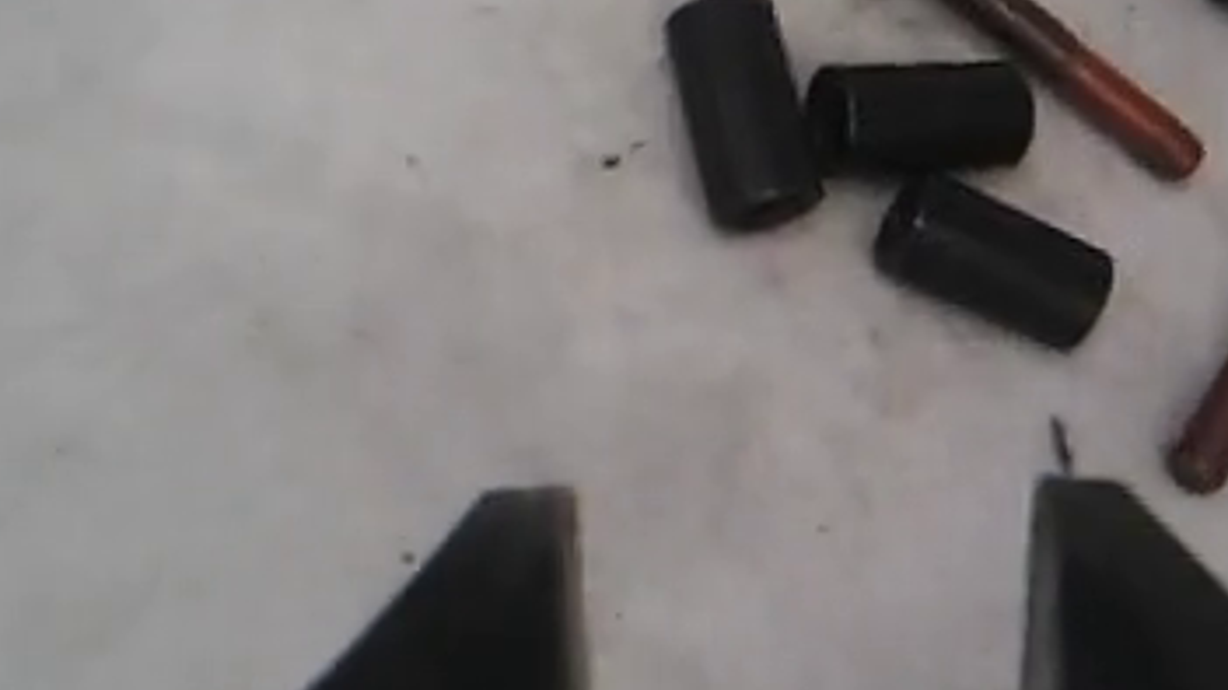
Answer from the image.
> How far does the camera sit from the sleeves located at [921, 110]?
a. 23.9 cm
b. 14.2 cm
a
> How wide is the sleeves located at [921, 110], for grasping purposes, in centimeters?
1.5 cm
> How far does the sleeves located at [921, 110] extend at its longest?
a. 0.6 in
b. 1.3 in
b
